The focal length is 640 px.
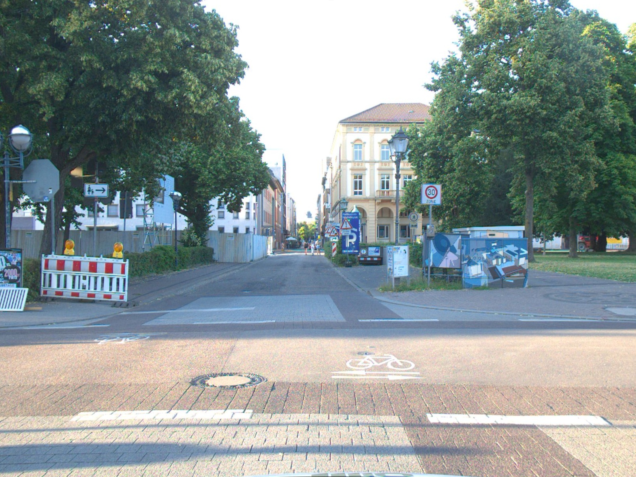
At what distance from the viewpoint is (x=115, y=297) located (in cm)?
1570

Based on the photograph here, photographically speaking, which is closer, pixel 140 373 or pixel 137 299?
pixel 140 373

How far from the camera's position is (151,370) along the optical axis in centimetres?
701

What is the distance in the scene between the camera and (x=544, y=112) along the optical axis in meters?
28.4

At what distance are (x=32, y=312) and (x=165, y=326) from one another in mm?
4256

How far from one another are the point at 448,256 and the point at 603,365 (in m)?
12.3

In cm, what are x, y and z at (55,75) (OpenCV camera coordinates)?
(-653, -387, 1609)

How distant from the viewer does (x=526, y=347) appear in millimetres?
8234

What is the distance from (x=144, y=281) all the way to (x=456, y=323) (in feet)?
49.3

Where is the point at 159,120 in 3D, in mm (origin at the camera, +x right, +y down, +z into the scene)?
(-4485, -3193, 18263)

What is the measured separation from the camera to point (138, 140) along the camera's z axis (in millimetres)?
19176

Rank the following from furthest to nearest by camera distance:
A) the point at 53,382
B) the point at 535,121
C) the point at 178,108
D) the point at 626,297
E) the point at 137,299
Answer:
1. the point at 535,121
2. the point at 178,108
3. the point at 137,299
4. the point at 626,297
5. the point at 53,382

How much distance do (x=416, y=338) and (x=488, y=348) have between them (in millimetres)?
1127

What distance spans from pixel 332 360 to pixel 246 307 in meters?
7.06

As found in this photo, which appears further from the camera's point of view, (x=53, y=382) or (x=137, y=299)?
(x=137, y=299)

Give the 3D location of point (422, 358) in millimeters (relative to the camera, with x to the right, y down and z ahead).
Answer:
(1215, 1329, 7451)

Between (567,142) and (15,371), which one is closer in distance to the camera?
(15,371)

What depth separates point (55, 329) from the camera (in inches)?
424

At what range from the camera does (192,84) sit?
16.0m

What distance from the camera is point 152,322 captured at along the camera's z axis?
11475 millimetres

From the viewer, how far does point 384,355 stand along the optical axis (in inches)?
301

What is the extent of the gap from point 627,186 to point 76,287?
1205 inches

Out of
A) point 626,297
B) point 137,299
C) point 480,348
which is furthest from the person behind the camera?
point 137,299
